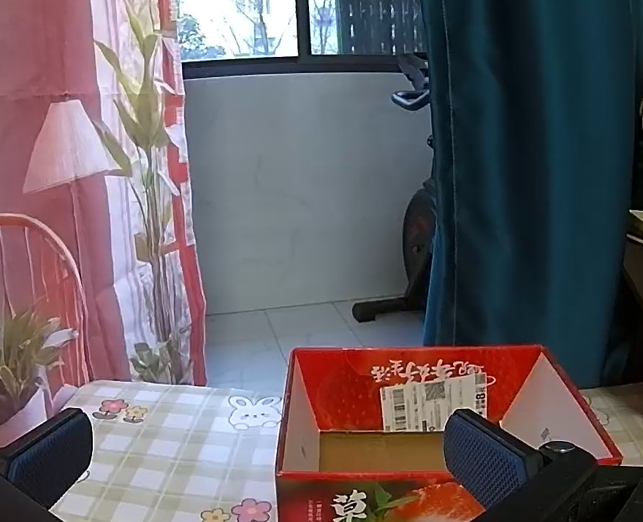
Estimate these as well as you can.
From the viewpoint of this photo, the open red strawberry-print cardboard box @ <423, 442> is 0.63 m away.
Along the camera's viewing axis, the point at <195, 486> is 0.57 m out.
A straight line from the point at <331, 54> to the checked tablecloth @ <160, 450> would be 1.99 m long.
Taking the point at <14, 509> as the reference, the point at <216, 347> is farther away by 1.97 m.
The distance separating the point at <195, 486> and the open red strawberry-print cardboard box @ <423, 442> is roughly 0.27 m.
